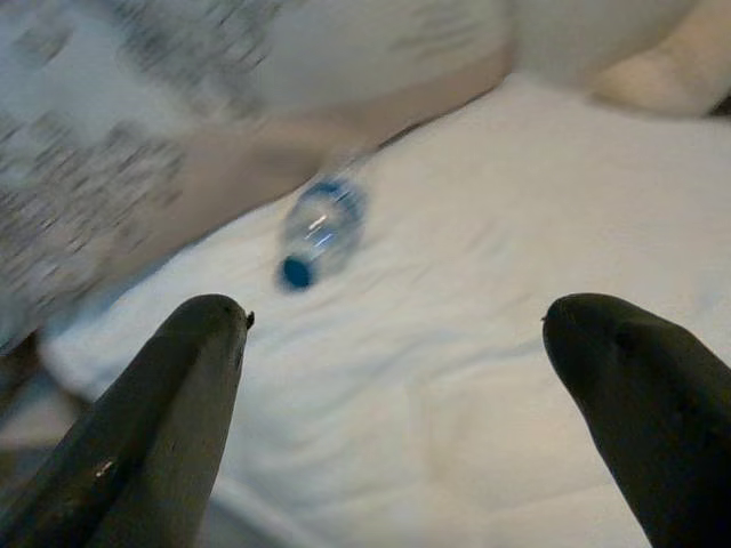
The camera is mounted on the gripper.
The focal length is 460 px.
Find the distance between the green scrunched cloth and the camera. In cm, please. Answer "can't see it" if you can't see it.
can't see it

Point to a bottle, then give the depth in cm. Answer "can't see it" if you can't see it.
(321, 232), 41.7 centimeters

Between the spot at (129, 238) and the spot at (258, 429), how far is it, in cm?
I'd say 18.5 centimeters.

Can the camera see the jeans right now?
No.

Give the depth of the spot at (113, 314) relative to the camera. In cm, please.
Its depth is about 36.9 centimeters.

